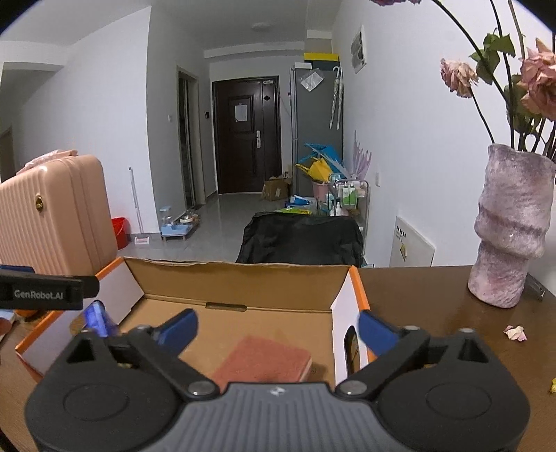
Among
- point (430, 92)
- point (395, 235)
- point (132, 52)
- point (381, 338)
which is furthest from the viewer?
point (132, 52)

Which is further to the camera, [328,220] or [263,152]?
[263,152]

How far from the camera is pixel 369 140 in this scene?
5.581 ft

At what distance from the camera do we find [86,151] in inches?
87.40

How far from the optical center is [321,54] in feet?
7.554

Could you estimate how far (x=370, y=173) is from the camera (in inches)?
67.57

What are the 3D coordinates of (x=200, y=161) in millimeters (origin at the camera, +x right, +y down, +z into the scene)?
(-1190, -1363, 3648)

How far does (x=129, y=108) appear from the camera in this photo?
6.769 ft

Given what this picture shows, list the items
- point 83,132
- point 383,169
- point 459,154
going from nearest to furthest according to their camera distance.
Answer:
point 459,154
point 383,169
point 83,132

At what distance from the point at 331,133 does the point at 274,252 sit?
2.031 m

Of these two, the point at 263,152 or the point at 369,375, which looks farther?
the point at 263,152

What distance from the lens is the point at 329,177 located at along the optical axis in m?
2.090

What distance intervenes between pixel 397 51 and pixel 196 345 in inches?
59.67

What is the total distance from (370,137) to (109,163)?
8.592 feet

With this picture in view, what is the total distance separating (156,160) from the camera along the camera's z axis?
8.152 ft

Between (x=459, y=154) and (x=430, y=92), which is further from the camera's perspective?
(x=430, y=92)

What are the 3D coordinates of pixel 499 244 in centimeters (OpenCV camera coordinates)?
(31.5, -0.9, 26.9)

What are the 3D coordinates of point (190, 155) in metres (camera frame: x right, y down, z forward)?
(-1.317, -1.424, 3.518)

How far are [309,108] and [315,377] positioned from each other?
2.800m

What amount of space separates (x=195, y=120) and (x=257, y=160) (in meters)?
1.402

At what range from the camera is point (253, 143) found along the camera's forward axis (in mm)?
4333

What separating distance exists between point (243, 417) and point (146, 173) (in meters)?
2.838

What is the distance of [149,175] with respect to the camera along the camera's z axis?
238.7 cm
